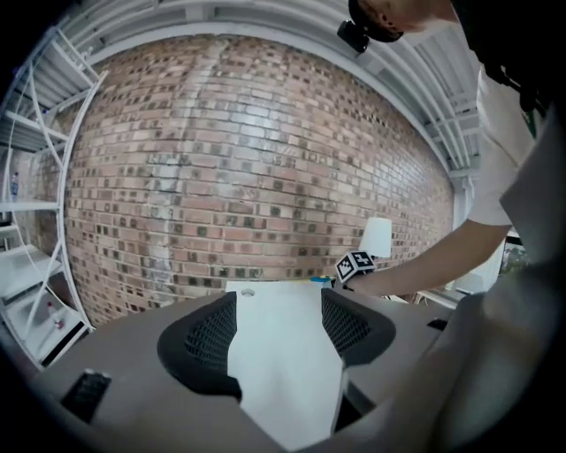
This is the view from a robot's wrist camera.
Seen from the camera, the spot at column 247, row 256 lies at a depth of 59 centimeters.
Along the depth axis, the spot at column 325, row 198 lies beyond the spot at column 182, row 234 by 17 centimeters.
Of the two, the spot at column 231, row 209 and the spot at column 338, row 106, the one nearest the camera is the spot at column 231, row 209.
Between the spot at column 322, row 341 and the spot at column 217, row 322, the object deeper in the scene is the spot at column 322, row 341.
